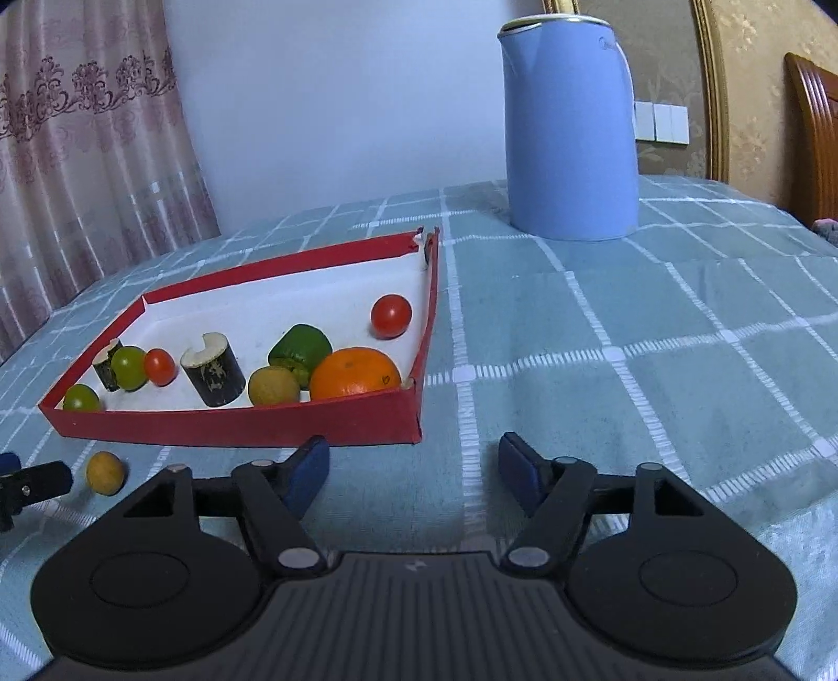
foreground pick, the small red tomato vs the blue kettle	The small red tomato.
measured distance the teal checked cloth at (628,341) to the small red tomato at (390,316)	14.8 cm.
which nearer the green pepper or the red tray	The red tray.
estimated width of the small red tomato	2.6 cm.
